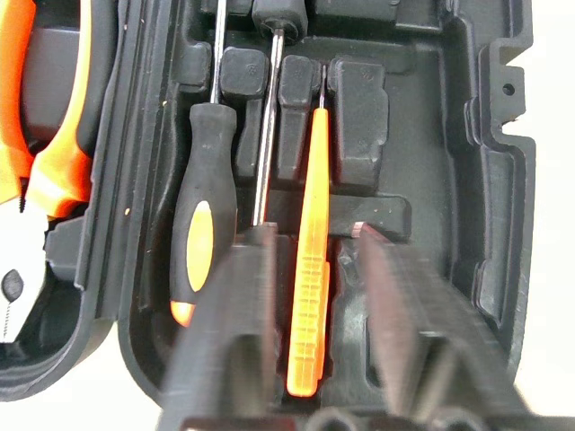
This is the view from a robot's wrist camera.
- 3D dist the slim all-orange screwdriver near x=310, y=260 to the spot at x=306, y=161: 0.04m
- viewer distance to the slim all-orange screwdriver near x=310, y=260: 0.12m
- distance from camera to the spot at x=157, y=128: 0.13m
- the spot at x=340, y=383 observed depth: 0.12m
- the spot at x=306, y=161 z-depth: 0.14m
- the spot at x=269, y=78 observed depth: 0.14m
